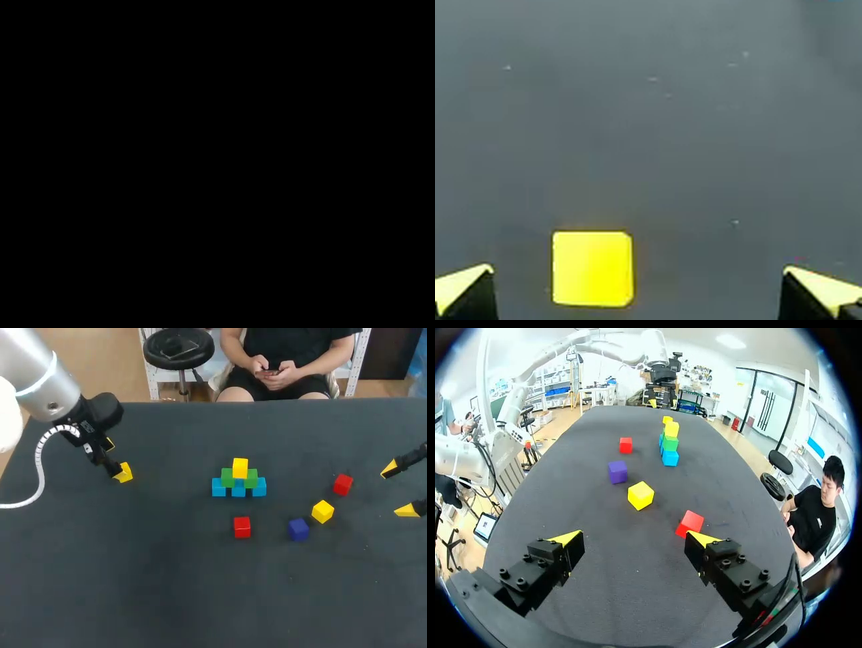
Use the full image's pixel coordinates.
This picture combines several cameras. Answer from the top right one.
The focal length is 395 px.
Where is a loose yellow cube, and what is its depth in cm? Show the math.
Position in the image: (595, 268)
Opposite edges: (551, 269), (632, 269)
Apparent size = 632 − 551 = 81 px
Physical size ≈ 3.3 cm
Distance from the camera = focal length × physical size / apparent size = 395 × 3.3 / 81 = 16.1 cm
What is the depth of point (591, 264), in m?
0.15
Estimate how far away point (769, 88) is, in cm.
20.8
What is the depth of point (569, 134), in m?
0.21
